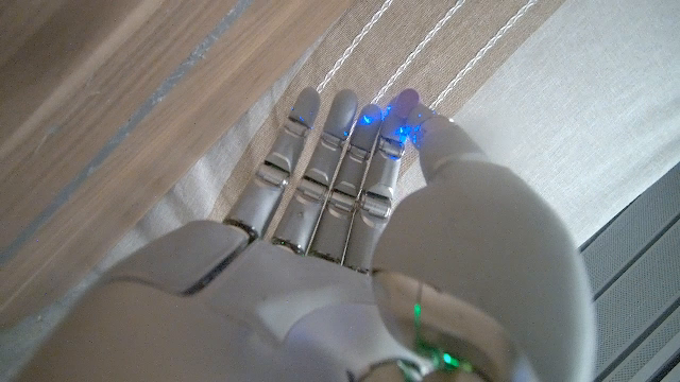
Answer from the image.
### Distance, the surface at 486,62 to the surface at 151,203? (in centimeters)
65.9

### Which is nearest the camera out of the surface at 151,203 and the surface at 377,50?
surface at 151,203

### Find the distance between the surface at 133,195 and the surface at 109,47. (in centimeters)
20.7

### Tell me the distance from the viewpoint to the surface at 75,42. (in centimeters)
14.4

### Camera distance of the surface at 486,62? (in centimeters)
49.1

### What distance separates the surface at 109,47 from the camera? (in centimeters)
16.2

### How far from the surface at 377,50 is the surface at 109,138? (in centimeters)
48.0

